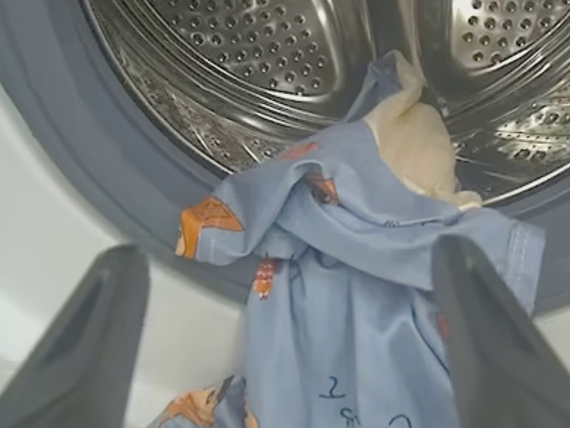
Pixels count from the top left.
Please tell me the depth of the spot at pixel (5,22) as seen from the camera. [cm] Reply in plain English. 25.8 cm or so.
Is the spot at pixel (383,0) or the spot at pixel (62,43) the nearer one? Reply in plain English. The spot at pixel (62,43), I think.
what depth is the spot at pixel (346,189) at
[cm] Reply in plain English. About 28.2 cm from the camera.
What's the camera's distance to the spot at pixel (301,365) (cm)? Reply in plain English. Close to 29.9 cm.
